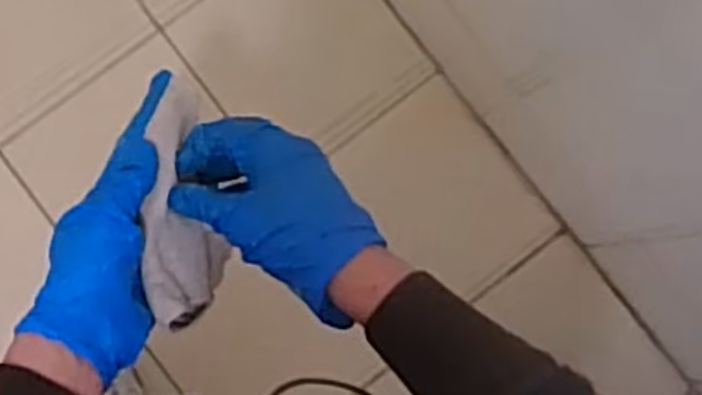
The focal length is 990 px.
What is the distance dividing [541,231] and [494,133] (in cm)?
17.7

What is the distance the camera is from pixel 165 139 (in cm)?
58.7

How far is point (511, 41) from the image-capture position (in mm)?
1433

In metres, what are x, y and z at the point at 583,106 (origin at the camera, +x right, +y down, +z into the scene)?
(0.308, -0.123, 1.428)

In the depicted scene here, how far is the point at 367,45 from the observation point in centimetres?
165.2

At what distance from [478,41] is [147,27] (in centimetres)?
51.4

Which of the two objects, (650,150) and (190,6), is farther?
(190,6)

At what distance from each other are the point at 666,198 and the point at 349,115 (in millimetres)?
516

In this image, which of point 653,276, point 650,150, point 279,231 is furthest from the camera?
point 653,276

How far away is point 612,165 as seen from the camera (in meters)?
1.474

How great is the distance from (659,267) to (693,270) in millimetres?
63

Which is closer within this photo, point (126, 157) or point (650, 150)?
point (126, 157)

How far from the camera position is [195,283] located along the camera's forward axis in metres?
0.596

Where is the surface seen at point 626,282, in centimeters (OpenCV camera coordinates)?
(41.7, 13.1, 163.8)

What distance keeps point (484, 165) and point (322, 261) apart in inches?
45.86

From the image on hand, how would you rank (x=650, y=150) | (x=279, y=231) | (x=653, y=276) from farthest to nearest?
(x=653, y=276), (x=650, y=150), (x=279, y=231)

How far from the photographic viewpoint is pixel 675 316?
1.601m

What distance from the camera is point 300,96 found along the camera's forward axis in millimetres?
1709

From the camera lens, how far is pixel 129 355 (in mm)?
537

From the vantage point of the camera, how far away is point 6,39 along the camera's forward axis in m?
1.539

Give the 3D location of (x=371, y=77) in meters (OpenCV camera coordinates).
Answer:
(0.031, -0.198, 1.669)

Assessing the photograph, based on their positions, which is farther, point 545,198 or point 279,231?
point 545,198

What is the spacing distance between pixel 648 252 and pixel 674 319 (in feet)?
0.393
